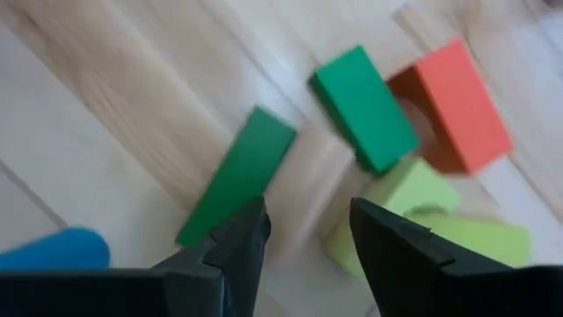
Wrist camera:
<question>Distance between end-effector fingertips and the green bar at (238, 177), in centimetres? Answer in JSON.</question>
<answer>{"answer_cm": 4.4}</answer>
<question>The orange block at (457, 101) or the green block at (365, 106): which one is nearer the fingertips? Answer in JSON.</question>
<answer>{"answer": "green block"}</answer>
